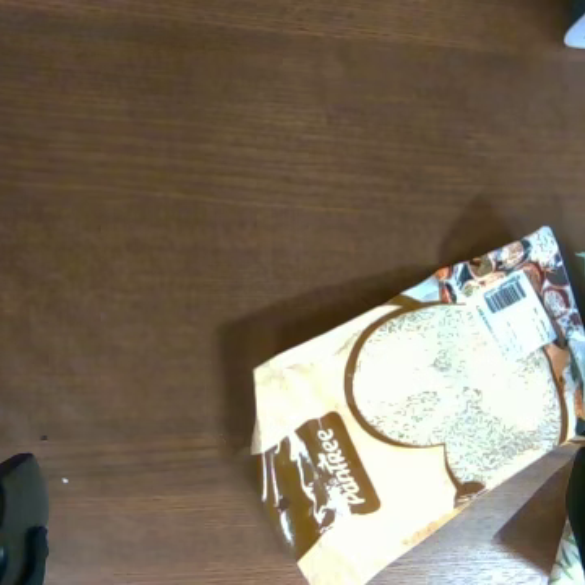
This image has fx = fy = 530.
The Euclidean distance from the gripper fingertips to the barcode label seen at column 501, row 298 is 10.6 inches.
